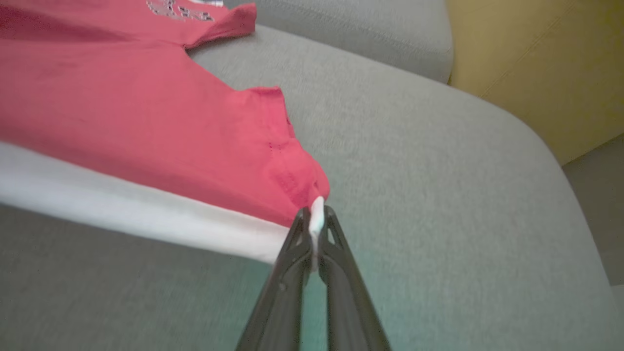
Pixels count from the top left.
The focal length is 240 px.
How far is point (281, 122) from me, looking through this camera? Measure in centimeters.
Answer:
About 17.7 centimeters.
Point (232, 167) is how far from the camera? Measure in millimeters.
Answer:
Point (232, 167) sits about 145 millimeters away.
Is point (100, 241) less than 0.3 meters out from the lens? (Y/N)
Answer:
Y
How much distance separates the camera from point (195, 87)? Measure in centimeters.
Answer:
That's 17.6 centimeters.
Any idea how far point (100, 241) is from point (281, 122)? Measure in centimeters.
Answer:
About 13.1 centimeters apart.
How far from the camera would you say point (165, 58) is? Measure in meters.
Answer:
Approximately 0.183 meters.
